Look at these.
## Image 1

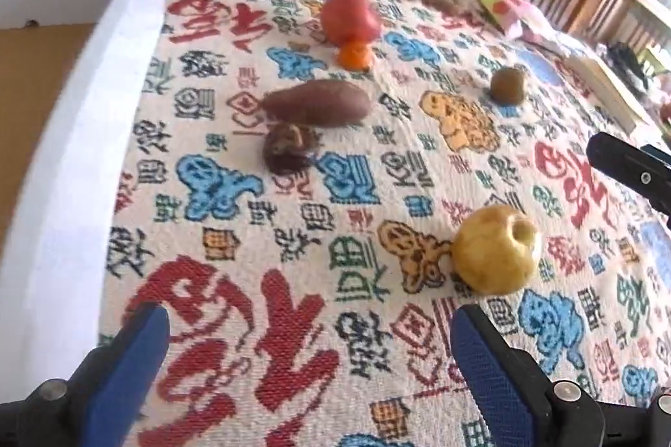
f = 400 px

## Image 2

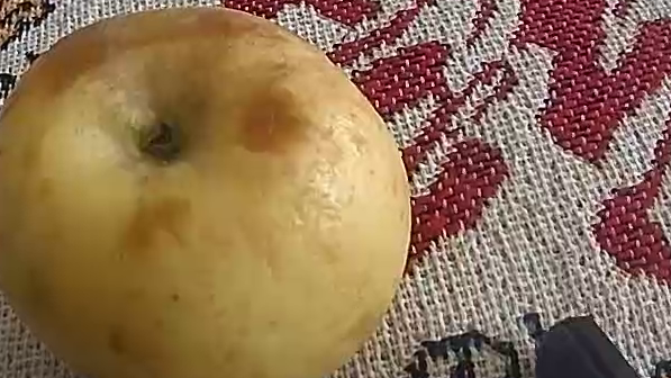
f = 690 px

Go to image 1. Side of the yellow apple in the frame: right.
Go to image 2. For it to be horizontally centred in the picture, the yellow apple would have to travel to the right.
